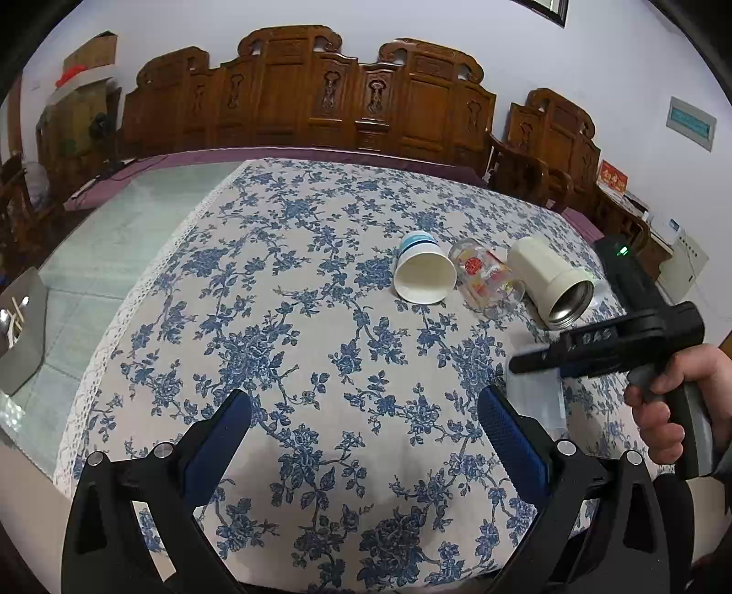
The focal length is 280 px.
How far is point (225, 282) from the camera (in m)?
0.311
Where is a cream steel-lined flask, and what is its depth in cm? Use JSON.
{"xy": [551, 282], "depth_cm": 30.6}
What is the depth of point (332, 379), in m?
0.248
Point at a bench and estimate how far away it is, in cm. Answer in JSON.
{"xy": [305, 99], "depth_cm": 104.1}
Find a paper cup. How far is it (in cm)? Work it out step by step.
Pixel: (424, 273)
Edge pixels: (394, 290), (443, 253)
Size in the image = √((443 - 394)² + (290 - 253)²) = 61 px
Physical size ≈ 7.0 cm
Distance from the camera = focal length × physical size / size in the image = 280 × 7.0 / 61 = 32.1 cm
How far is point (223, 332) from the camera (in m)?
0.263
